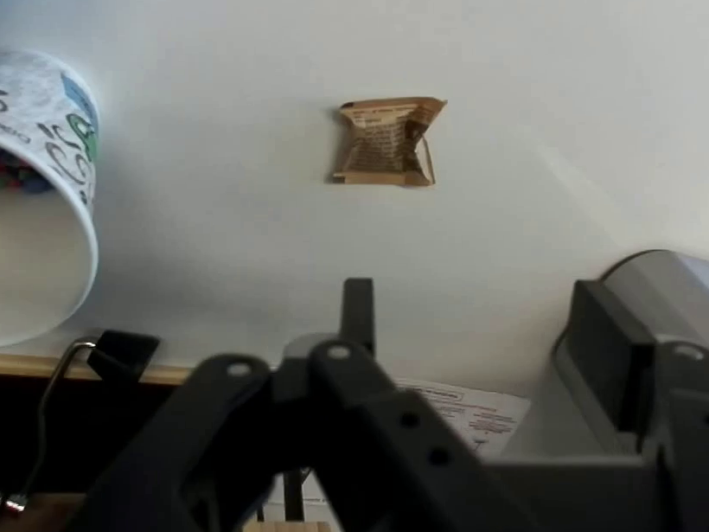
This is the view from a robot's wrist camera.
the depth at pixel [468, 12]?
[1] 130 millimeters
[2] 464 millimeters
[3] 303 millimeters
[4] 198 millimeters
[3] 303 millimeters
Could you figure out which of the printed sheet @ [476, 412] and pixel [207, 63] is farther away?
[1] the printed sheet @ [476, 412]
[2] pixel [207, 63]
[1] the printed sheet @ [476, 412]
how far pixel [557, 423] from pixel [207, 63]
[1] 363 millimeters
[2] 185 millimeters
[1] 363 millimeters
Does pixel [507, 394] lie farther from the camera than pixel [136, 203]?
[1] Yes
[2] No
[1] Yes
